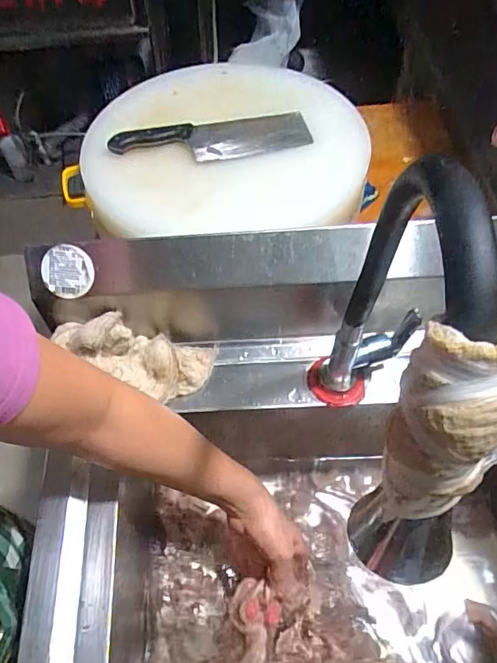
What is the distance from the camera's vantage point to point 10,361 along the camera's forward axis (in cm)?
25.7

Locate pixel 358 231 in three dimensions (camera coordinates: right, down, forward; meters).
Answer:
(0.094, -0.085, 0.441)

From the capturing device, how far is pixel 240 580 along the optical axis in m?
0.52

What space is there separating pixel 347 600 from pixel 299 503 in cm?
12.0

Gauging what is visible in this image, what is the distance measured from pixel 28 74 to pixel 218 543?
116.5 cm

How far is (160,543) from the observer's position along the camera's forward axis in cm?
54.6

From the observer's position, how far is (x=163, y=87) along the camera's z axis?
2.297 feet

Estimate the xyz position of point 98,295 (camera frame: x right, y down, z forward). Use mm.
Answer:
(-140, -33, 447)

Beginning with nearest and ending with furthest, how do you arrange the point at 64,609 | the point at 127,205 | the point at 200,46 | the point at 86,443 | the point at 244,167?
the point at 86,443, the point at 64,609, the point at 244,167, the point at 127,205, the point at 200,46

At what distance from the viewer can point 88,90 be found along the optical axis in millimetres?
1205

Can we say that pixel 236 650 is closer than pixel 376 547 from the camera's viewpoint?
No

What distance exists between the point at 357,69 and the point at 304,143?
1.959 ft

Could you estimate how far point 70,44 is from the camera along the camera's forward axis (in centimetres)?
106.3

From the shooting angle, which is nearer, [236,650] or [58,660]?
[58,660]

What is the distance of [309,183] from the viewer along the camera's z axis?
26.69 inches

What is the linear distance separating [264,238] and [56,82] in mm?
1020

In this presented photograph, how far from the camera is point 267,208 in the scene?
2.368 ft

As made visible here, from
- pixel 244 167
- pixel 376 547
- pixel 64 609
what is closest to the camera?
pixel 376 547

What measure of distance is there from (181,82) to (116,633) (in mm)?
712

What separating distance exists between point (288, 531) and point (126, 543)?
0.20 meters

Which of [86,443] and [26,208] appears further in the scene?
[26,208]

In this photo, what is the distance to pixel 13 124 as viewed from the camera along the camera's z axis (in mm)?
1288

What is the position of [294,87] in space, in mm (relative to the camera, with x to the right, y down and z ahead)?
(60, -332, 710)
